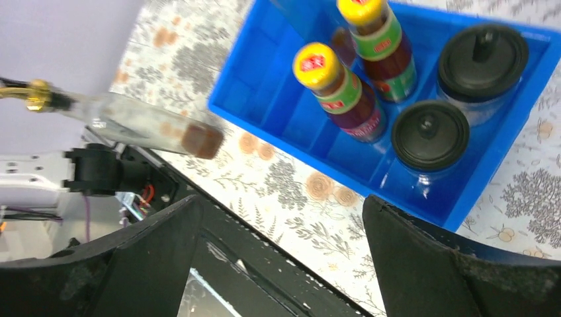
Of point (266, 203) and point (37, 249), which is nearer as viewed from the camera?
point (266, 203)

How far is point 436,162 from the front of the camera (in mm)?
235

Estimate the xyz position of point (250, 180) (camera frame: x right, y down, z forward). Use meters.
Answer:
(-0.053, 0.031, 0.466)

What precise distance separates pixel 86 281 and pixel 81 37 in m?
0.794

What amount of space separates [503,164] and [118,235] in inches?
14.29

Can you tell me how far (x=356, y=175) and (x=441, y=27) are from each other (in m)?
0.189

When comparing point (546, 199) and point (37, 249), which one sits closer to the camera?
point (546, 199)

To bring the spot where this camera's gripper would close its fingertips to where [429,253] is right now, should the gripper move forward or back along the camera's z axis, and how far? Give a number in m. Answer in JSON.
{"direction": "back", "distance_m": 0.071}

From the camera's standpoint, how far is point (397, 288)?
0.099 m

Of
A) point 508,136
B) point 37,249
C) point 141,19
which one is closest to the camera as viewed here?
point 508,136

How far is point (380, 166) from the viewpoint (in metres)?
0.313

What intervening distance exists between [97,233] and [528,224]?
0.778 metres

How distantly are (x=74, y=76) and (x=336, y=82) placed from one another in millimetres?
725

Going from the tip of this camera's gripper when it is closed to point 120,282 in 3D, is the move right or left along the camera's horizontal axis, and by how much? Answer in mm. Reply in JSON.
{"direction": "left", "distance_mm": 41}

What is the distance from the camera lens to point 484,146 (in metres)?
0.316

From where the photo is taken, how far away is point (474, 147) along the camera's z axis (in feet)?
1.051

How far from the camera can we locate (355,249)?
37.1 cm

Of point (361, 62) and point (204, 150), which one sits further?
point (204, 150)

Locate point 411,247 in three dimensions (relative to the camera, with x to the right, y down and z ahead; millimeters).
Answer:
(40, 27, 88)

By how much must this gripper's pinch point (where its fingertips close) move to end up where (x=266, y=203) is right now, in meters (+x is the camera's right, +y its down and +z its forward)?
(-0.025, 0.046, 0.296)

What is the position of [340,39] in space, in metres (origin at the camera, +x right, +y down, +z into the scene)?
(0.075, -0.161, 0.374)

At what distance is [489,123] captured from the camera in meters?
0.316

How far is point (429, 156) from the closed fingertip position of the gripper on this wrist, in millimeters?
153

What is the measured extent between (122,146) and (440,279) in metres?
0.703

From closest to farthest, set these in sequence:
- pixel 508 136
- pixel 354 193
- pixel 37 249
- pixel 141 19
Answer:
1. pixel 508 136
2. pixel 354 193
3. pixel 141 19
4. pixel 37 249

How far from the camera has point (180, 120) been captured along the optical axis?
0.427 m

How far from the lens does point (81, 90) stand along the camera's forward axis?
70.3 cm
